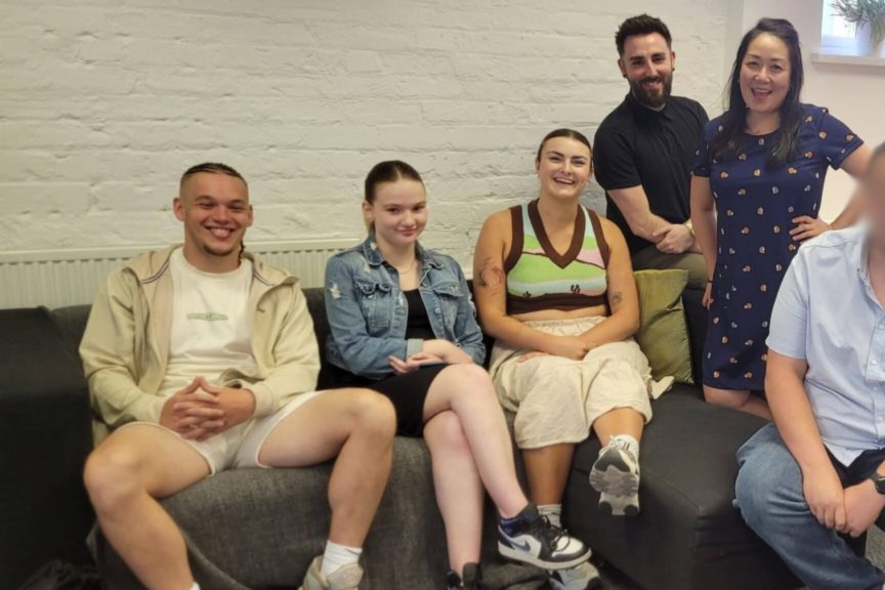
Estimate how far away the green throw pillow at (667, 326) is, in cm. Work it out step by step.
Edge pixels: (669, 269), (675, 382)
True size ~ 33.9 cm
Size in the image = sqrt((675 - 669)**2 + (382 - 269)**2) = 113 px
Focal length ~ 840 px
Depth = focal length * true size / size in the image = 840 * 33.9 / 113 = 252.0 cm
